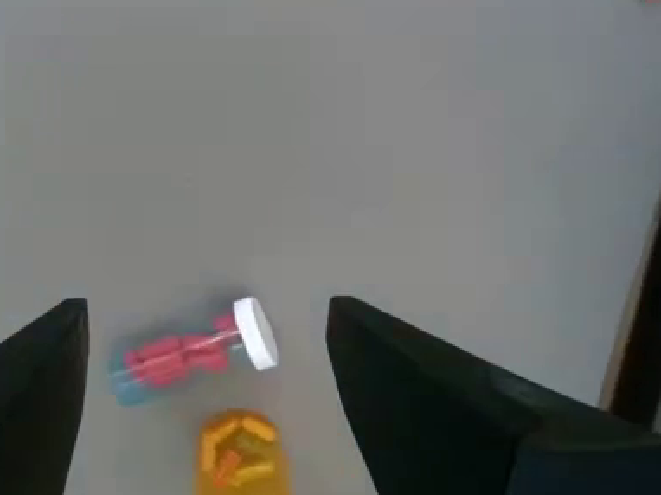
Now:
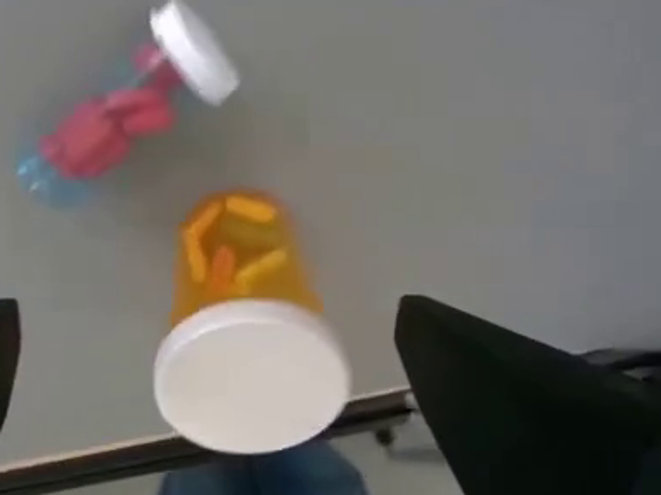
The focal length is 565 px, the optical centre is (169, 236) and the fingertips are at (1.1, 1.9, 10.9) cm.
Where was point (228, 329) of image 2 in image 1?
out of view
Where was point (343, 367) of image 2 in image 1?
out of view
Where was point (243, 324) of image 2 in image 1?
out of view
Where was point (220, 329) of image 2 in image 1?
out of view
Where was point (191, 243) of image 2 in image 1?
[209, 444]
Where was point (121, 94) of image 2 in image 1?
[197, 343]
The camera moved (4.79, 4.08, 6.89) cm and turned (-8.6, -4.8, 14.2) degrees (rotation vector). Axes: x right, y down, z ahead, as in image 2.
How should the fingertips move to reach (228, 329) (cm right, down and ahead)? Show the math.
Match in image 1: out of view, so can't triangulate
Depth ≈ 12.0 cm
Right of the camera = (x − centre x) × depth / focal length = (228 − 169) × 12.0 / 565 = 1.3 cm
Down from the camera = (y − centre y) × depth / focal length = (329 − 236) × 12.0 / 565 = 2.0 cm
Offset = (right, down, depth) − fingertips = (1.3, 2.0, 12.0) − (1.1, 1.9, 10.9) = (0.2, 0.1, 1.1) cm
Between the fingers? maybe
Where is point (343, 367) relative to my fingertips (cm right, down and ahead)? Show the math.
Match in image 1: out of view, so can't triangulate
Depth ≈ 12.5 cm
Right of the camera = (x − centre x) × depth / focal length = (343 − 169) × 12.5 / 565 = 3.8 cm
Down from the camera = (y − centre y) × depth / focal length = (367 − 236) × 12.5 / 565 = 2.9 cm
Offset = (right, down, depth) − fingertips = (3.8, 2.9, 12.5) − (1.1, 1.9, 10.9) = (2.7, 1.0, 1.6) cm
Between the fingers? maybe
